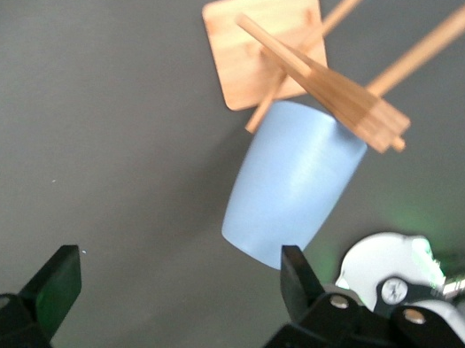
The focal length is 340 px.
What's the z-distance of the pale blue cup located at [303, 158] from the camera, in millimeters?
223 mm
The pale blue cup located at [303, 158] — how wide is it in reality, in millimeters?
68 mm
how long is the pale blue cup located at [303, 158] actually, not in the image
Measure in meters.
0.11 m
